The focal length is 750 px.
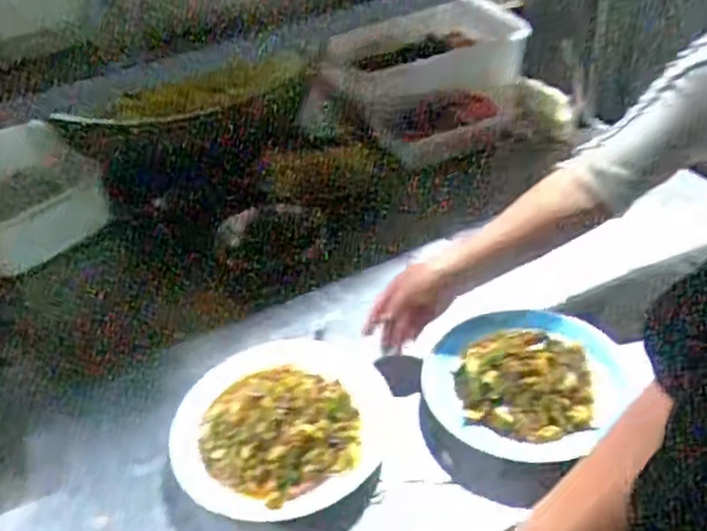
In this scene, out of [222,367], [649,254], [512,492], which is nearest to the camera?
[512,492]

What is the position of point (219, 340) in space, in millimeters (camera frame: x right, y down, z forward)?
(-184, 102, 1025)

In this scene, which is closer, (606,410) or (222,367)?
(606,410)

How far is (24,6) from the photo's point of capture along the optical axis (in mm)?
1082

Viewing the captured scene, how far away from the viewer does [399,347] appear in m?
0.977

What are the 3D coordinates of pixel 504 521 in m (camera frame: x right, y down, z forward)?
(0.161, 0.274, 0.799)

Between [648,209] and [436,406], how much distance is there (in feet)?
1.317

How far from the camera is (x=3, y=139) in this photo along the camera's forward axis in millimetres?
1012

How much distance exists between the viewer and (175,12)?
0.882m

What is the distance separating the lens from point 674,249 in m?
1.049

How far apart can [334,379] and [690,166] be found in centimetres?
55.5

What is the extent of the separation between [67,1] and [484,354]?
745 mm

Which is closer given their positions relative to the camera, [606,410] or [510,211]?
[606,410]

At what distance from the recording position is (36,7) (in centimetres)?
110.2

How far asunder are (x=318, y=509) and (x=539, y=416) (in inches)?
10.50

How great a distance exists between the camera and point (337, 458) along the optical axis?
84.3cm

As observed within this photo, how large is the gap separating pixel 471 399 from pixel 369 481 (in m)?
0.152

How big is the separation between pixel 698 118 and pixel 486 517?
1.858 feet

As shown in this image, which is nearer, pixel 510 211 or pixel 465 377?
pixel 465 377

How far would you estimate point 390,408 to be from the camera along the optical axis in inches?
35.68

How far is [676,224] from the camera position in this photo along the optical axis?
1030 mm

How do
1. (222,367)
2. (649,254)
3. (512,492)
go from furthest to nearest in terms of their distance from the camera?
1. (649,254)
2. (222,367)
3. (512,492)

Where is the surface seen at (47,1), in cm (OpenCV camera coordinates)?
(-43.7, -37.7, 106.9)
